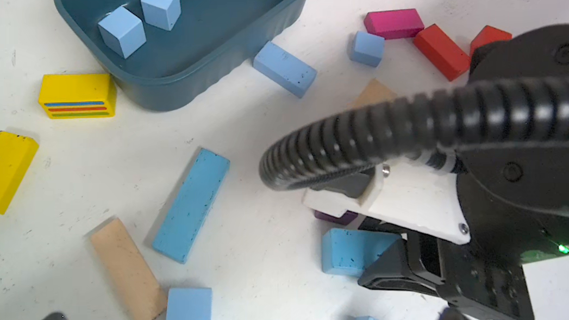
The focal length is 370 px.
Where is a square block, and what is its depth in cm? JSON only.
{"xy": [187, 314], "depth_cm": 24.8}
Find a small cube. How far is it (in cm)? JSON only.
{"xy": [366, 48], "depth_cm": 39.1}
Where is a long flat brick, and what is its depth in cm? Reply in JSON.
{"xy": [189, 204], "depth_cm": 29.8}
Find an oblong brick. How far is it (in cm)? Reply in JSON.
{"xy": [285, 68], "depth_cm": 36.9}
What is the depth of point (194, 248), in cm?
29.6
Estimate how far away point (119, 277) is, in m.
0.269
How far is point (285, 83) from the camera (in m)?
0.368
